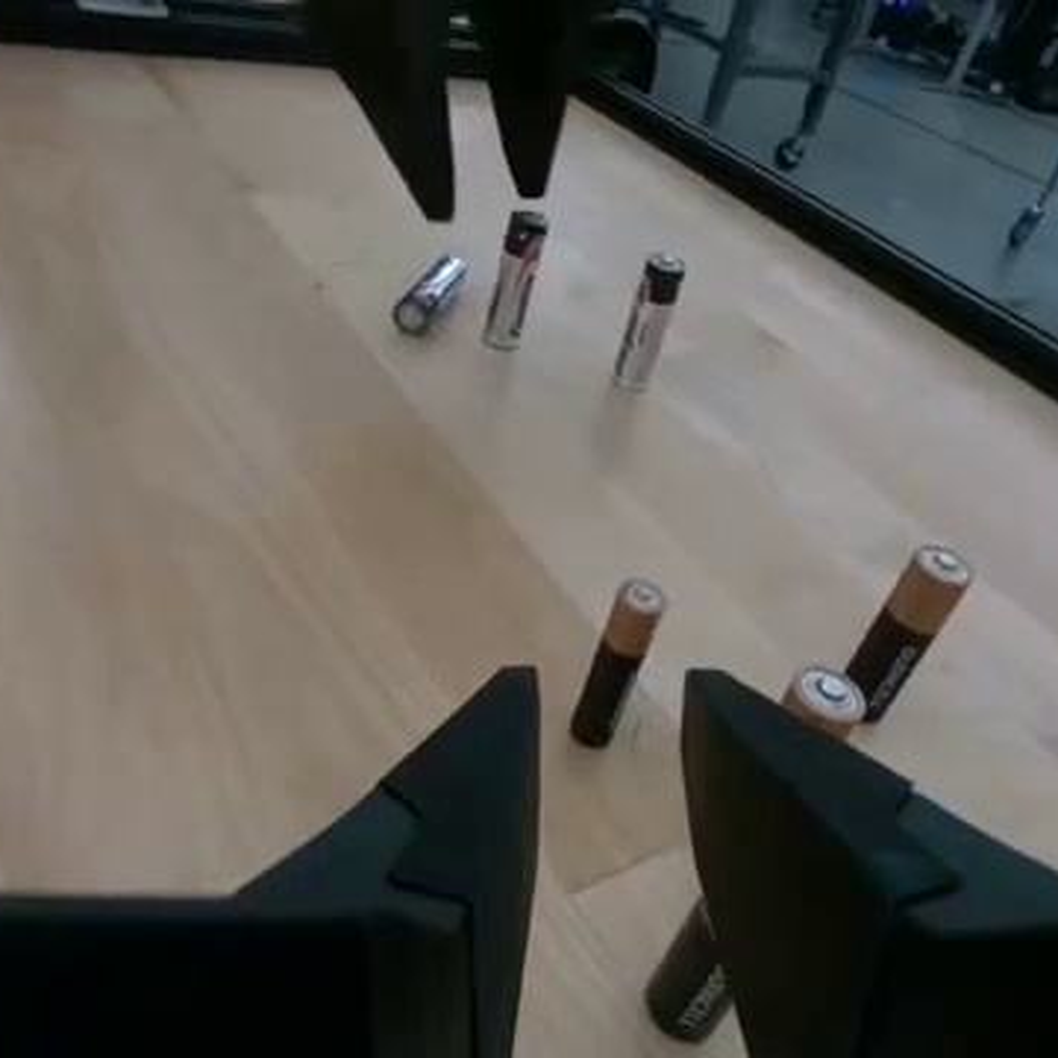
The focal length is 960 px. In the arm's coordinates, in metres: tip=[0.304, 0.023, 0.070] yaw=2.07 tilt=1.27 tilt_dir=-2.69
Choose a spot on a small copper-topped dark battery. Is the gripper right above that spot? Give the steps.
Small copper-topped dark battery: pixel (633, 615)
Spot straight below the gripper: (519, 1037)
Gap right in the image ≈ 0.016 m
Gap up in the image ≈ 0.064 m
Image right, in the arm's axes = (cos(yaw), sin(yaw)) = (cos(2.07), sin(2.07)) = (-0.479, 0.878)
Image up, in the arm's axes = (-sin(yaw), cos(yaw)) = (-0.878, -0.479)
Move = gap right * image right + gap up * image up = 0.016 * (-0.479, 0.878) + 0.064 * (-0.878, -0.479) = (-0.064, -0.017) m
Goal = tip + move = (0.304, 0.023) + (-0.064, -0.017) = (0.240, 0.006) m
Distance to move = sqrt((-0.064)^2 + (-0.017)^2) = 0.066 m
Lined up (within 0.02 m)? 0.066 >= 0.02, so no
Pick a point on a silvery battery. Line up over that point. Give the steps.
Silvery battery: pixel (653, 304)
Spot straight below the gripper: (519, 1037)
Gap right in the image ≈ 0.039 m
Gap up in the image ≈ 0.230 m
Image right, in the arm's axes = (cos(yaw), sin(yaw)) = (cos(2.07), sin(2.07)) = (-0.479, 0.878)
Image up, in the arm's axes = (-sin(yaw), cos(yaw)) = (-0.878, -0.479)
Move = gap right * image right + gap up * image up = 0.039 * (-0.479, 0.878) + 0.230 * (-0.878, -0.479) = (-0.221, -0.076) m
Goal = tip + move = (0.304, 0.023) + (-0.221, -0.076) = (0.083, -0.053) m
Distance to move = sqrt((-0.221)^2 + (-0.076)^2) = 0.234 m
Lined up before moving (within 0.02 m)? 0.234 >= 0.02, so no
